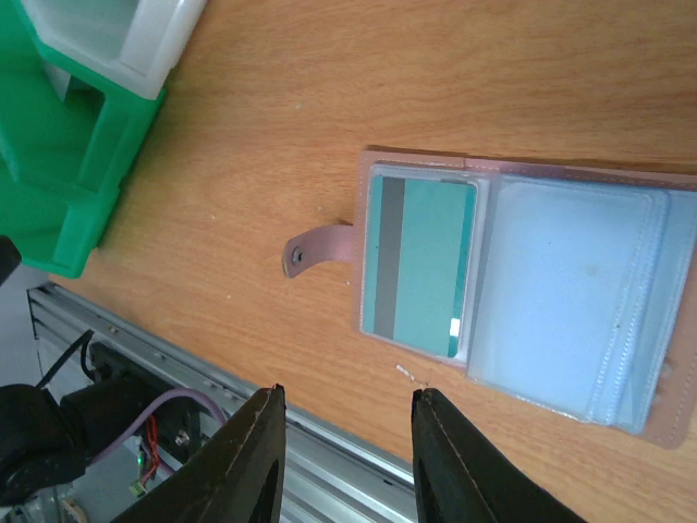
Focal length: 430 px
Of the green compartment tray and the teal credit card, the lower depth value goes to the teal credit card.
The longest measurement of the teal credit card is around 3.4 in.
